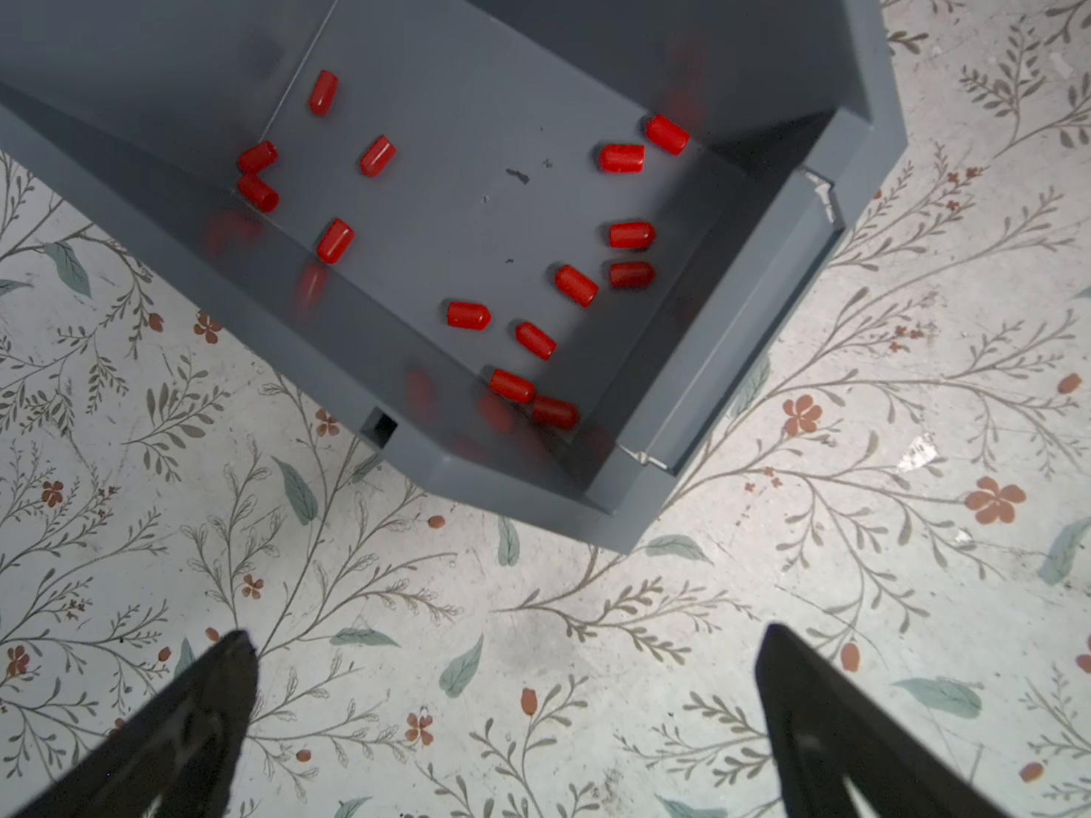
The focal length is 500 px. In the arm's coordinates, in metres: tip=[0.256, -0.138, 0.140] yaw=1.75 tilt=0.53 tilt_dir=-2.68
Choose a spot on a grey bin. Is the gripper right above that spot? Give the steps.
Grey bin: at (132, 20)
Where the gripper would land: (545, 504)
Offset right in the image: about -0.133 m
Offset up in the image: about 0.165 m
Image right, in the arm's axes = (cos(yaw), sin(yaw)) = (cos(1.75), sin(1.75)) = (-0.178, 0.984)
Image up, in the arm's axes = (-sin(yaw), cos(yaw)) = (-0.984, -0.178)
Move = offset right * image right + offset up * image up = -0.133 * (-0.178, 0.984) + 0.165 * (-0.984, -0.178) = (-0.139, -0.160) m
Goal = tip + move = (0.256, -0.138) + (-0.139, -0.160) = (0.117, -0.298) m
Distance to move = sqrt((-0.139)^2 + (-0.160)^2) = 0.212 m
Lined up (within 0.02 m)? 0.212 >= 0.02, so no
